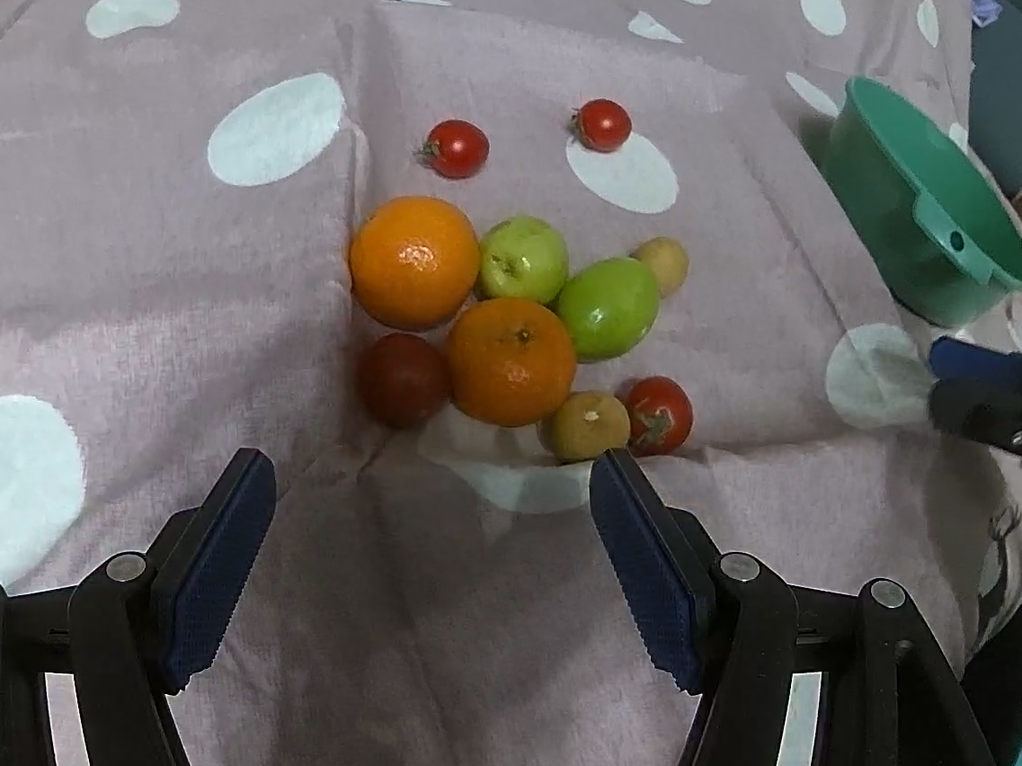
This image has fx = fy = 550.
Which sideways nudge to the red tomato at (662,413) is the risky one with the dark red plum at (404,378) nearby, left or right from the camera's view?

Left

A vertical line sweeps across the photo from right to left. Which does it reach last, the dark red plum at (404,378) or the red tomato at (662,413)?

The dark red plum

